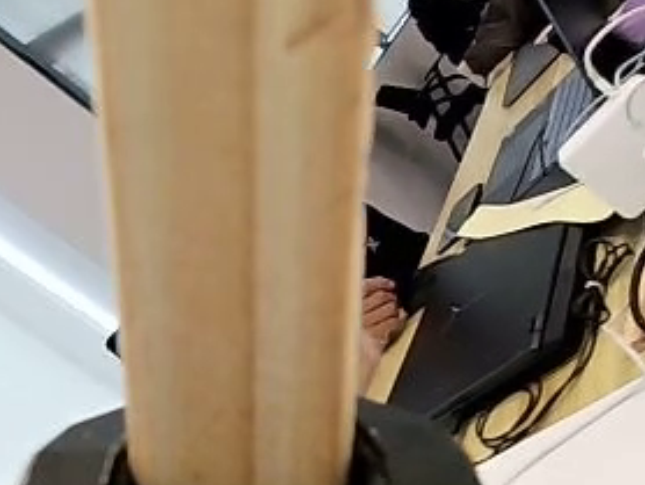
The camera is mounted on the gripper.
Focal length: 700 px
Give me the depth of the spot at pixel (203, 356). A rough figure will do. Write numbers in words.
Seven centimetres
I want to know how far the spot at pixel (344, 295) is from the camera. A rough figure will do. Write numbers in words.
Seven centimetres
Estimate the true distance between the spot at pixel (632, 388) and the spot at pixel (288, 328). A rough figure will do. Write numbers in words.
Forty-four centimetres
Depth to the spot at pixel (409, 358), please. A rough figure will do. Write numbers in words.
Eighty centimetres
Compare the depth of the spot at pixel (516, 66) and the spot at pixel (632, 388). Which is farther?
The spot at pixel (516, 66)
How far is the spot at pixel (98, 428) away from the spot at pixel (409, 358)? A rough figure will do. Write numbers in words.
Seventy-four centimetres
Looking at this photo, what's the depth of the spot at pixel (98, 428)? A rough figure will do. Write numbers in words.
Eight centimetres
